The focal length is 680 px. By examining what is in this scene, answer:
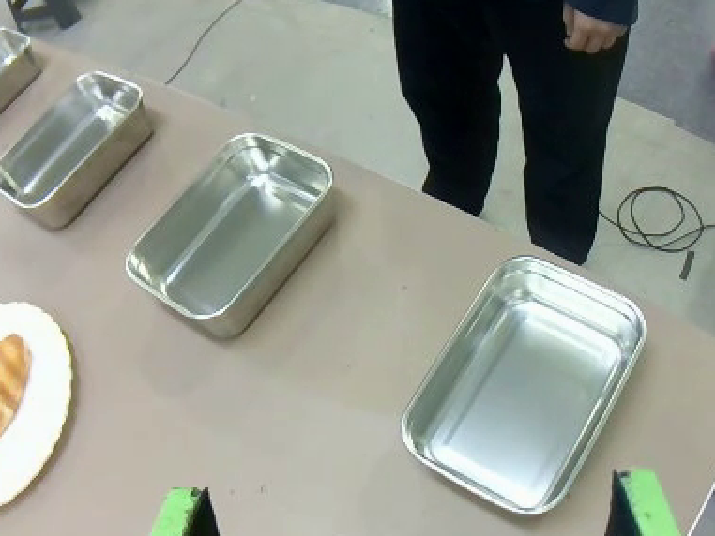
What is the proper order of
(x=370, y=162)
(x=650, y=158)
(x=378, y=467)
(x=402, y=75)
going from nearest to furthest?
(x=378, y=467) → (x=402, y=75) → (x=650, y=158) → (x=370, y=162)

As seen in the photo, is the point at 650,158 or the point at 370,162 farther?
the point at 370,162

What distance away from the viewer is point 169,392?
573 millimetres

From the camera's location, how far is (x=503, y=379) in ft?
1.72

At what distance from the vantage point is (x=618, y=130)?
5.830ft

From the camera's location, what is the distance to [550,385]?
0.51m

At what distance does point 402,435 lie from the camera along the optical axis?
0.47 meters

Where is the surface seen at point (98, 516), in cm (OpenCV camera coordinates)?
(-22.4, 20.6, 52.3)

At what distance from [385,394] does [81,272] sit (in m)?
0.35

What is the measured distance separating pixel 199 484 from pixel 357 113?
5.296ft

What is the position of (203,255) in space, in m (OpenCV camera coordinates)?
(-0.149, -0.014, 0.647)

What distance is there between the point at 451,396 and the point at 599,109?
0.74 m

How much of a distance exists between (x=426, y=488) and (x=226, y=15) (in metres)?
2.29

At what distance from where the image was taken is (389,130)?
6.373 ft

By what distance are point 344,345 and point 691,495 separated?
1.003ft

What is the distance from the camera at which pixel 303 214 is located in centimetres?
58.0

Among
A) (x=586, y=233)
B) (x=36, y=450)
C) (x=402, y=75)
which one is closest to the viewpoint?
(x=36, y=450)

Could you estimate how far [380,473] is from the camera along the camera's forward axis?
50.2 cm

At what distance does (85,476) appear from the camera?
0.55 meters

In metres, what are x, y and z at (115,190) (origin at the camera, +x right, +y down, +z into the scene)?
(-0.268, -0.091, 0.720)

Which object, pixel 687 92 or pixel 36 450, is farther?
pixel 687 92

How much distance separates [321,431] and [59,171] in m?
0.47
